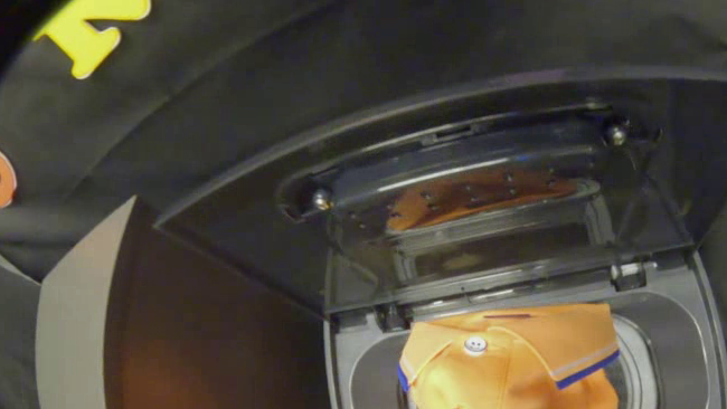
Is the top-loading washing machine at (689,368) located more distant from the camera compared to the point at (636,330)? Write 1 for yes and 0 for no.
0
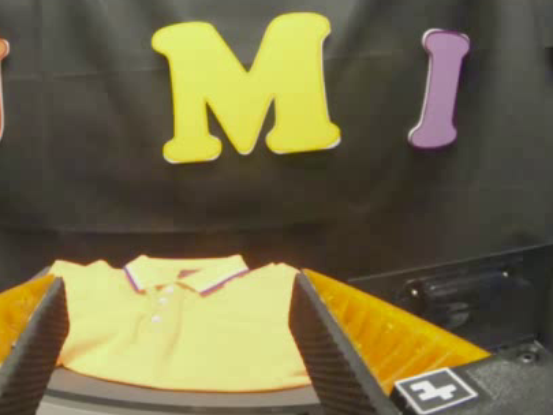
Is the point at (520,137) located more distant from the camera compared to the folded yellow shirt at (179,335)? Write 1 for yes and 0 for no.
1
